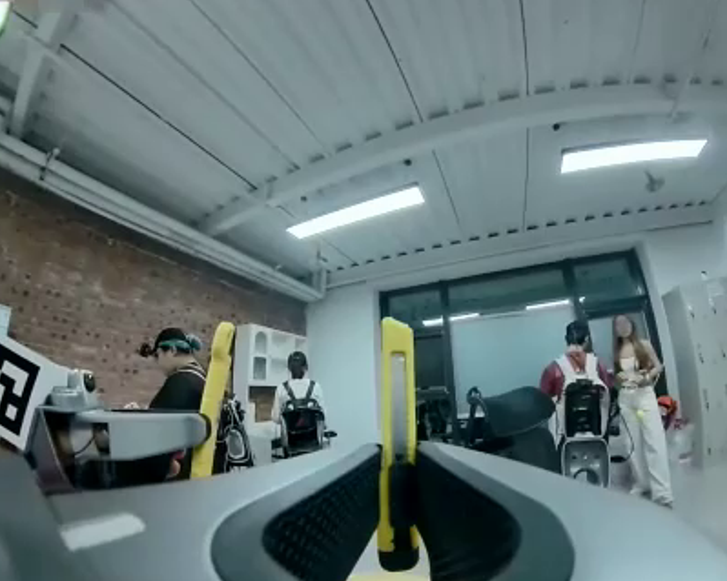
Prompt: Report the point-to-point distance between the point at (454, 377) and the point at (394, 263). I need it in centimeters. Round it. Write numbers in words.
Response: One hundred sixty-nine centimetres

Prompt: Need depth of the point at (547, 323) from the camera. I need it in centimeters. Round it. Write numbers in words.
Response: Two hundred eighty-five centimetres

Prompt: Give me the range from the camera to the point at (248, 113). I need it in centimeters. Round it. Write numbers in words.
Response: One hundred sixty-two centimetres

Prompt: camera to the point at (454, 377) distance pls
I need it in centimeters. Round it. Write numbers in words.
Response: Three hundred twenty-one centimetres

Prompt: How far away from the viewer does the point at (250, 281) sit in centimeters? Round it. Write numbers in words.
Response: Three hundred thirty-six centimetres

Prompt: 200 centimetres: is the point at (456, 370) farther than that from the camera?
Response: Yes

